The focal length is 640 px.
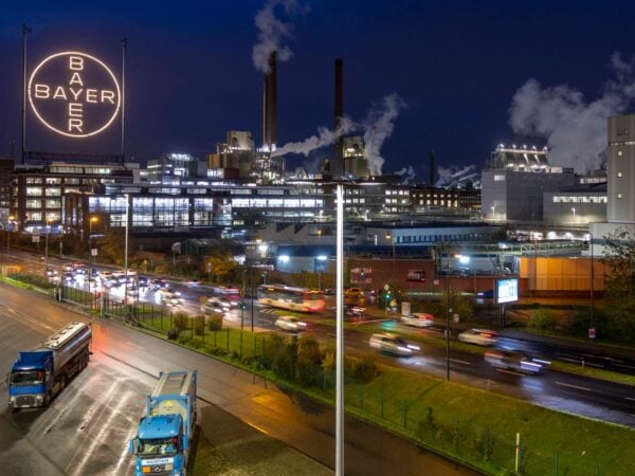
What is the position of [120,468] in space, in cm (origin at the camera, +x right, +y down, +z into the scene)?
(-468, 547, 1548)

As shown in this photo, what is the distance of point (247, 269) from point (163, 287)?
676cm

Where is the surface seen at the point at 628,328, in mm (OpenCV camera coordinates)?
(14923, 4356, 29803)

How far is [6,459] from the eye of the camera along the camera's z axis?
15.9 metres

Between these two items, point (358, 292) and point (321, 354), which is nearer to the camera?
point (321, 354)

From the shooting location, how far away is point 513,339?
3110 centimetres

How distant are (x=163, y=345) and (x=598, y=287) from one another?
32850mm

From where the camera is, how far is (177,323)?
101 feet

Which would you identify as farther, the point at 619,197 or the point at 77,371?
the point at 619,197

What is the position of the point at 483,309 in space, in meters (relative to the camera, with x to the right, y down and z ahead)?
(10.35, 4.47, 39.30)

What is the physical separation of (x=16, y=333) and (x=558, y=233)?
193 ft

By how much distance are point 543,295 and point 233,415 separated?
3353cm

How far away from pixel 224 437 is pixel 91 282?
118 ft

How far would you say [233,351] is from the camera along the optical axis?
2635 cm

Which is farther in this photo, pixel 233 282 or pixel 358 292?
pixel 233 282

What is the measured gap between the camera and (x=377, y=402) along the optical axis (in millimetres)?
20450

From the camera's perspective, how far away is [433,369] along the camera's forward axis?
23.9 metres

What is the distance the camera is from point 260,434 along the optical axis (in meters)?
17.3

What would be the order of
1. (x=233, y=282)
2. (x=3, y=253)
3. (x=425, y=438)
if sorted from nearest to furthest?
(x=425, y=438) → (x=233, y=282) → (x=3, y=253)

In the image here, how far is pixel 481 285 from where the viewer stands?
44.2 metres

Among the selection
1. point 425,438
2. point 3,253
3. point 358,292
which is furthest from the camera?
point 3,253

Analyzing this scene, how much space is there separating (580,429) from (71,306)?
3082 centimetres

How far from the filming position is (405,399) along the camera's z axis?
20330mm
